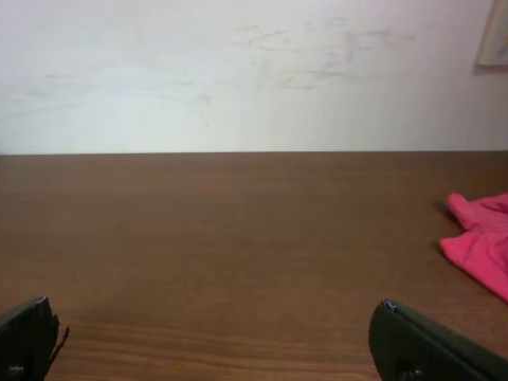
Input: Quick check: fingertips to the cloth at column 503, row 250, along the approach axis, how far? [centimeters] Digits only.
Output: 21.6
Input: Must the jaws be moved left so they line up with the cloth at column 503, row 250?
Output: No
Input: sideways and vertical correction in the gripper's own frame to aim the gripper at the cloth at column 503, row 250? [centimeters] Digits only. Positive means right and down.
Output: [29.2, 12.7]
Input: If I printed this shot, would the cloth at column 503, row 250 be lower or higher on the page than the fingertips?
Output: Higher
